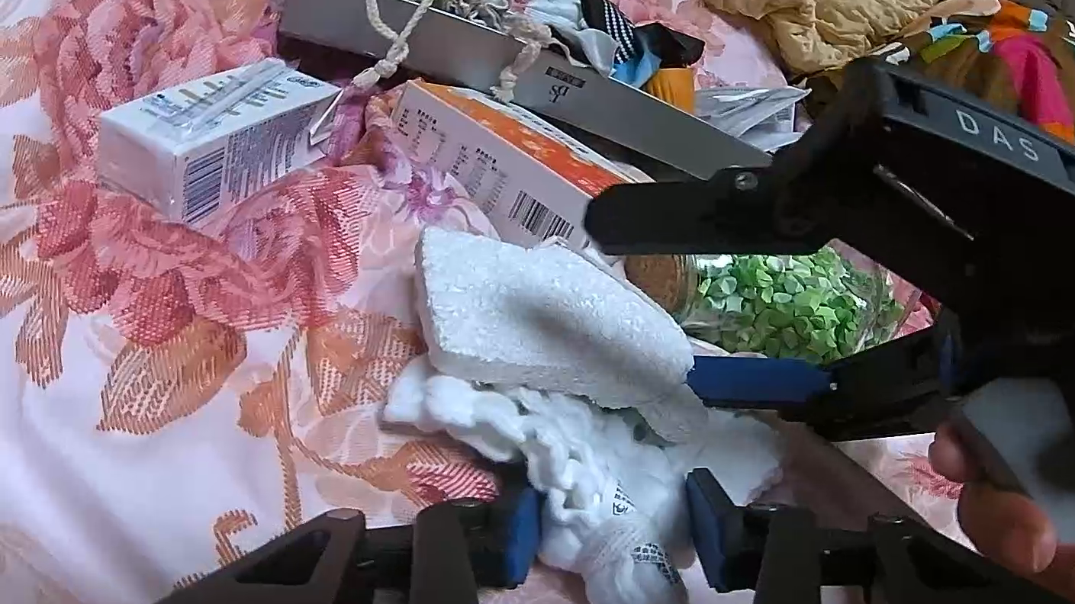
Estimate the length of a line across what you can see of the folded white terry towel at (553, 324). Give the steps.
Actual size ~ 8.7 cm
Edge pixels: (416, 284), (692, 366)
Size in pixels = sqrt((692 - 416)**2 + (366 - 284)**2) = 288 px
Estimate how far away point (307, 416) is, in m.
0.129
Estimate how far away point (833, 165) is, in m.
0.098
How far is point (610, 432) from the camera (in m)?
0.155
